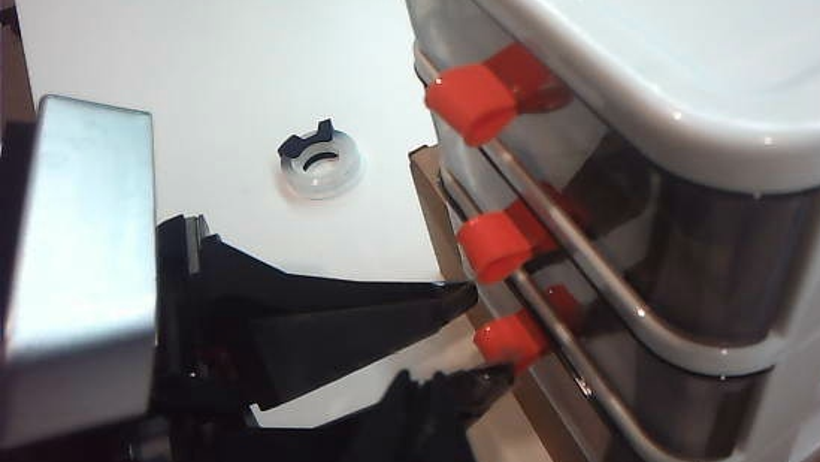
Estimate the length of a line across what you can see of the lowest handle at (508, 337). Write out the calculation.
Physical size ≈ 1.6 cm
Edge pixels: (495, 318), (527, 365)
Size in the image = √((527 - 495)² + (365 - 318)²) = 57 px
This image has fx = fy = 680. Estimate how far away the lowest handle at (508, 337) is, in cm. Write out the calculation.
Distance = focal length · physical size / size in the image = 680 · 1.6 / 57 = 19.1 cm
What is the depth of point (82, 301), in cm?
11.0
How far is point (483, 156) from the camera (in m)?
0.172
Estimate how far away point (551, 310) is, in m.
0.178
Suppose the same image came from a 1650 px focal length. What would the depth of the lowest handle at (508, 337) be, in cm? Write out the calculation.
Distance = focal length · physical size / size in the image = 1650 · 1.6 / 57 = 46.3 cm
